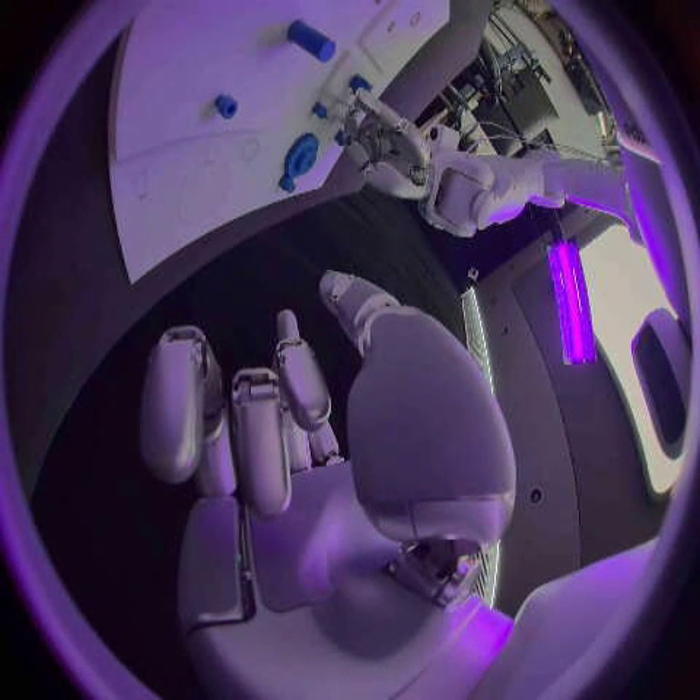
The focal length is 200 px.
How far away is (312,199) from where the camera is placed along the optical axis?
0.42 metres

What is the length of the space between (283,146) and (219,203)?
3.91 inches

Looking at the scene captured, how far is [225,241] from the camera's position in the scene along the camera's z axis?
247 millimetres

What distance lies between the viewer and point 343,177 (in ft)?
1.51

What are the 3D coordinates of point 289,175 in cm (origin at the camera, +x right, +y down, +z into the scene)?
(-8.1, -20.3, 23.7)

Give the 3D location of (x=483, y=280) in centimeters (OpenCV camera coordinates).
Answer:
(221.8, -89.0, 261.5)

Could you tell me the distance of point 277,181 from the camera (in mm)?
242

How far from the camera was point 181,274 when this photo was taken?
0.655ft

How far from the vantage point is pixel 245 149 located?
0.485 feet

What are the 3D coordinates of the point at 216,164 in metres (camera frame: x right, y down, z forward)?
(-0.122, -0.142, 0.130)

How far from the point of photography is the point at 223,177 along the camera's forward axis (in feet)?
0.50

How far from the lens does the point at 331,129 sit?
0.23 m

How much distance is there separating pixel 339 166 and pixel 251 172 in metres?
0.29

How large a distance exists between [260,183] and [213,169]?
0.09 m

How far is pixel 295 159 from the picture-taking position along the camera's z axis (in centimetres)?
21.5
